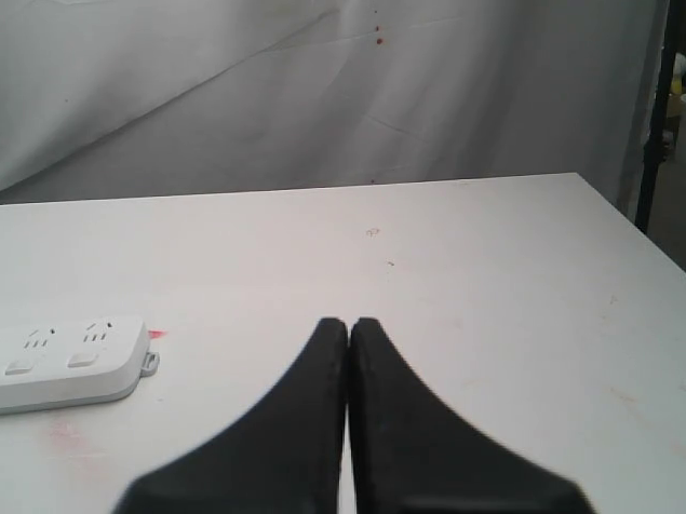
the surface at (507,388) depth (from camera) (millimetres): 376
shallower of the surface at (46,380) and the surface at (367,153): surface at (46,380)
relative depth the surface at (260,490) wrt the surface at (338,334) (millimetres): -53
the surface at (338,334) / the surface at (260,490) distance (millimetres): 54
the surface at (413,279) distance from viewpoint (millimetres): 498
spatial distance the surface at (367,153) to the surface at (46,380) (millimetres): 671
